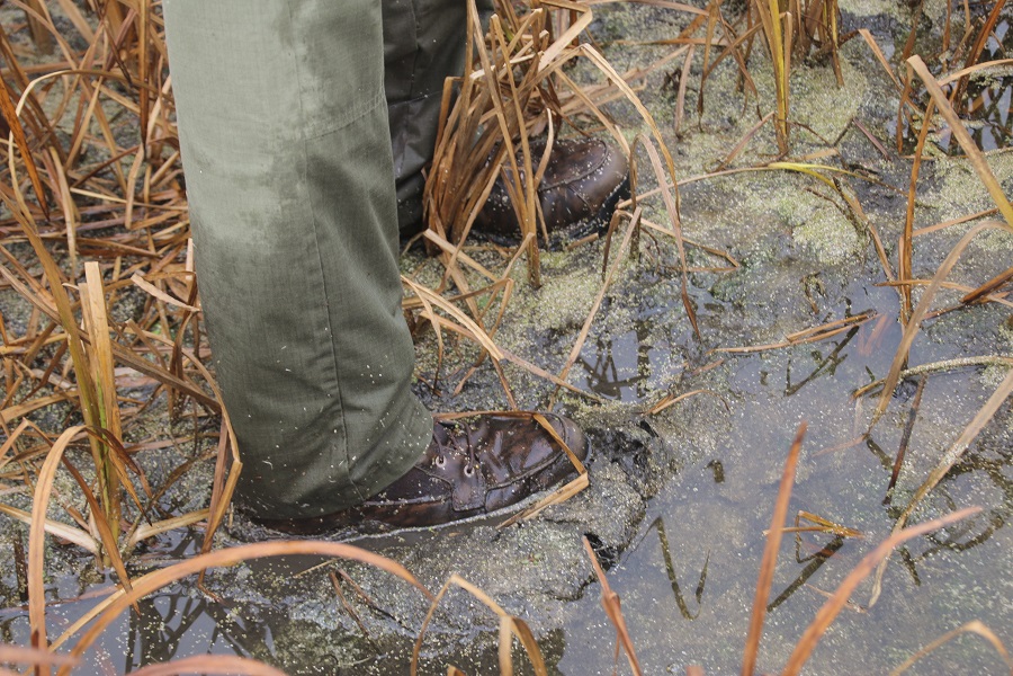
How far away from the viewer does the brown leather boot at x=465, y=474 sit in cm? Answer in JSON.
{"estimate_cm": 112.3}
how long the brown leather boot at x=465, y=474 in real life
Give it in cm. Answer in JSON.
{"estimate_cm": 27.0}
